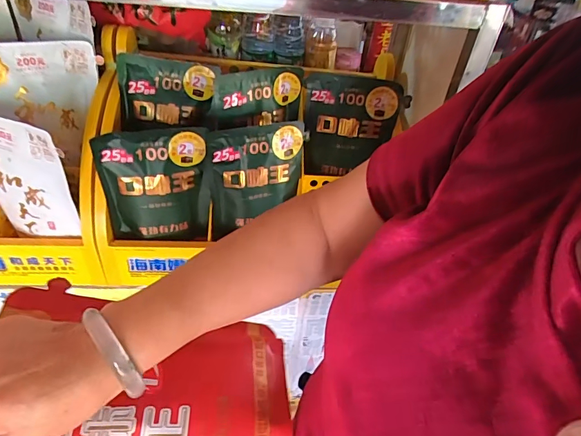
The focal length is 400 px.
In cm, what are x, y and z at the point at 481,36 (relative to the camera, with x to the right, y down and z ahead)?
(22.5, -21.3, 46.5)

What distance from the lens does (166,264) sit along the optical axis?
63.9 centimetres

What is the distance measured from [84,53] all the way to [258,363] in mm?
546

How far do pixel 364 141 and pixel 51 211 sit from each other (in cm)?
51.2

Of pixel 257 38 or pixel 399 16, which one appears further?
pixel 257 38

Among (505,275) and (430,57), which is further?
(430,57)

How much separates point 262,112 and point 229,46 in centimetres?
22.5

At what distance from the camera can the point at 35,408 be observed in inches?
9.10

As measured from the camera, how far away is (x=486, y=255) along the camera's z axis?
191 mm

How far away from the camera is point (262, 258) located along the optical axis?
31.5 centimetres

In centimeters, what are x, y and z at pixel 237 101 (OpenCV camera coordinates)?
(-8.3, -18.3, 62.0)

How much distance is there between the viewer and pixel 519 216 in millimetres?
184

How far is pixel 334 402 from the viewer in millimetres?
238

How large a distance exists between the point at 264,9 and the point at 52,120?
405mm

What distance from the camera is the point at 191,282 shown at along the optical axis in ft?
0.98

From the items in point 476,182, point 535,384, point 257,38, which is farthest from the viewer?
point 257,38

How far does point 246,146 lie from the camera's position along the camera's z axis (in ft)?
1.97

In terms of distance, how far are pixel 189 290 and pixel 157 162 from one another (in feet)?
1.07

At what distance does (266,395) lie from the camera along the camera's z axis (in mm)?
333

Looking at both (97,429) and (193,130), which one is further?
(193,130)

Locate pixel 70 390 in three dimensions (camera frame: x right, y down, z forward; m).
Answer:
(-0.135, 0.106, 0.243)

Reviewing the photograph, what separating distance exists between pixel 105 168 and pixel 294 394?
720 mm

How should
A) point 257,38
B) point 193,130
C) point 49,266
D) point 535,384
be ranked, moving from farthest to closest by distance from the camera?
point 257,38 → point 49,266 → point 193,130 → point 535,384
